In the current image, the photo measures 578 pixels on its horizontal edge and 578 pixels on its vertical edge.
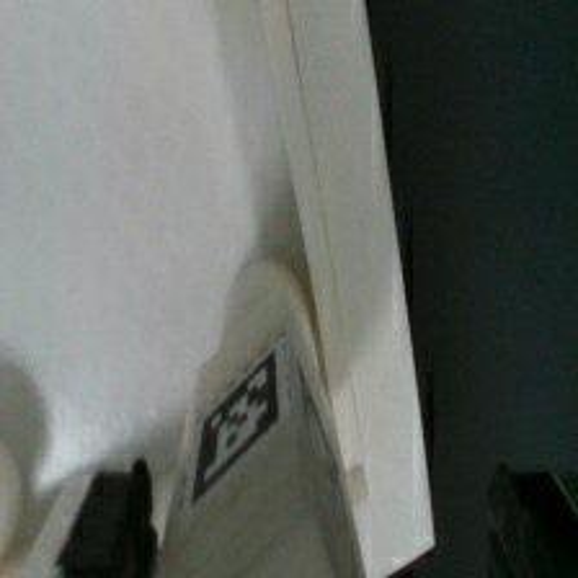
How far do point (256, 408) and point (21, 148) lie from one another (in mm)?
97

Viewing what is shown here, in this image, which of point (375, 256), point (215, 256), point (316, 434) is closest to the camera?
point (316, 434)

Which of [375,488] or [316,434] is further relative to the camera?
[375,488]

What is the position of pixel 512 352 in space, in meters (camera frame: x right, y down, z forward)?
(0.085, 0.015, 0.159)

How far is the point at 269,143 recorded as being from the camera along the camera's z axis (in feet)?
0.44

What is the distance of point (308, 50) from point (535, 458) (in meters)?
0.14

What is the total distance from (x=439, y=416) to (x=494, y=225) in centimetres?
4.6

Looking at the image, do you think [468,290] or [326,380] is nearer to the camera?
[326,380]

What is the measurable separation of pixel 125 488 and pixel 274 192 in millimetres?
77

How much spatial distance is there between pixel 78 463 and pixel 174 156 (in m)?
0.07

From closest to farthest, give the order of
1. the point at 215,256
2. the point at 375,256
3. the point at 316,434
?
the point at 316,434
the point at 375,256
the point at 215,256

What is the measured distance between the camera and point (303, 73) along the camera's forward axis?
11.0cm

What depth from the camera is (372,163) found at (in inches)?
4.51

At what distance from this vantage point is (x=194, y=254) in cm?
13.9

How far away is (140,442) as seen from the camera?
0.481ft

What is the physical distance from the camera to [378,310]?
12.3 centimetres

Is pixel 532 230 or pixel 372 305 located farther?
pixel 532 230

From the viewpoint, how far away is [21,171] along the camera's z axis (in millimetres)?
131

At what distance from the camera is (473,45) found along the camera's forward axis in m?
0.14

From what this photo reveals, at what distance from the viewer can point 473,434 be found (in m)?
0.16

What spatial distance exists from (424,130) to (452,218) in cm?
2.2

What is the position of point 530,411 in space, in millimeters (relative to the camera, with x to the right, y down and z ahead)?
(95, 29, 165)

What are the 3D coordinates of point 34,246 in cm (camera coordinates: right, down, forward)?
(-8.5, -0.7, 13.4)
